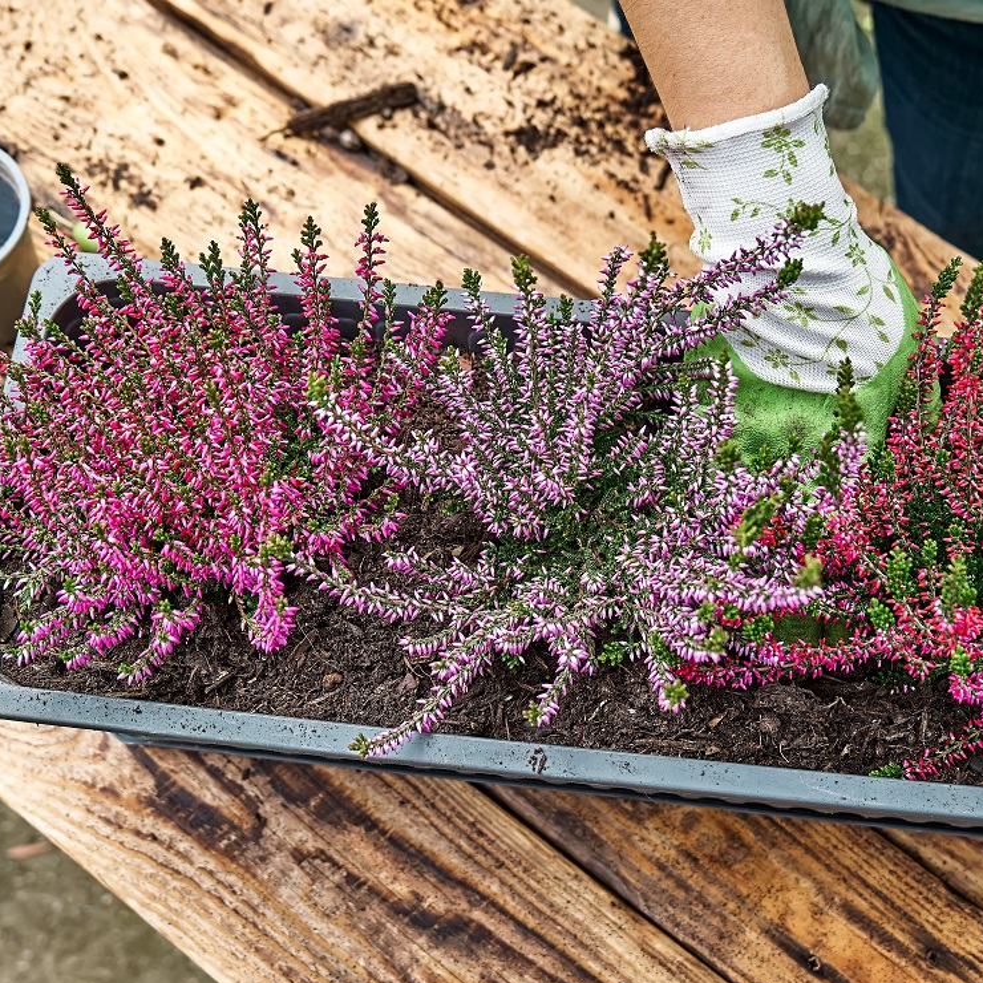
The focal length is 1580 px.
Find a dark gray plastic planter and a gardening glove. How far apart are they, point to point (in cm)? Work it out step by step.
Dark gray plastic planter: pixel (593, 768), depth ≈ 62.6 cm
Gardening glove: pixel (821, 294), depth ≈ 67.0 cm
Difference in the image plane ≈ 21.6 cm
Depth difference = 67.0 - 62.6 = 4.4 cm
Straight-line distance = sqrt(difference in the image plane^2 + depth difference^2) = sqrt(21.6^2 + 4.4^2) = 22.0 cm
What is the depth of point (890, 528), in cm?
63.8
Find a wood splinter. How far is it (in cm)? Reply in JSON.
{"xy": [348, 110], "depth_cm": 82.5}
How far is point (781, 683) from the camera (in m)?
0.669
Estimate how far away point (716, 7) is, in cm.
62.8
